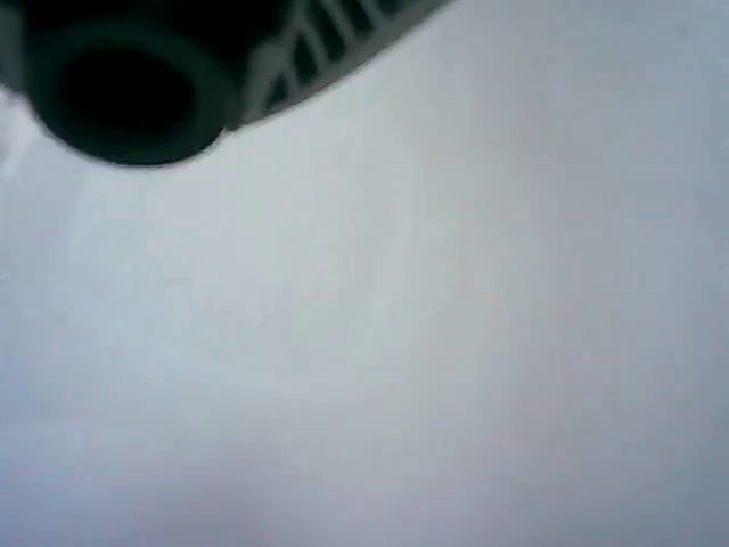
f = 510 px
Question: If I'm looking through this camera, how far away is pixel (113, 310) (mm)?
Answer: Estimated at 200 millimeters.

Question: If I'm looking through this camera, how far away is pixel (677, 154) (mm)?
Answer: Roughly 172 millimeters.

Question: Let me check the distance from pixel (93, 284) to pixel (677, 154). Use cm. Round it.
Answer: approx 21 centimeters

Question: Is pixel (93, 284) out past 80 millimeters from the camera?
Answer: yes

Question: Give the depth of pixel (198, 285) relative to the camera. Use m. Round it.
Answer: Approximately 0.20 meters.

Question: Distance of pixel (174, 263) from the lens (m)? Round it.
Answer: About 0.19 meters.

